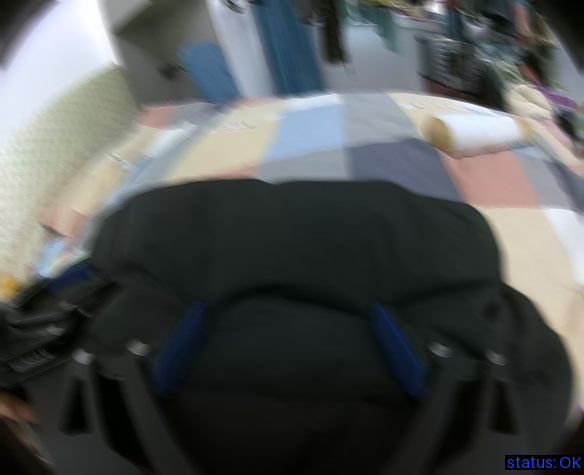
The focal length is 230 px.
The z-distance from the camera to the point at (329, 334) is 0.103 m.
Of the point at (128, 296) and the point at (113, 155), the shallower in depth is the point at (128, 296).
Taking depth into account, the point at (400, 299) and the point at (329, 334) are 0.050 m apart.
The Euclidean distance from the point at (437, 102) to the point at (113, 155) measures 1.086 m.
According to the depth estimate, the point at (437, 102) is 0.485 m from the camera.
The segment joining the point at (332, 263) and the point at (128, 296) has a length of 0.136 m.
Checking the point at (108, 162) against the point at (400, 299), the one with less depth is the point at (400, 299).
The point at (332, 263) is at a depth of 0.129 m.
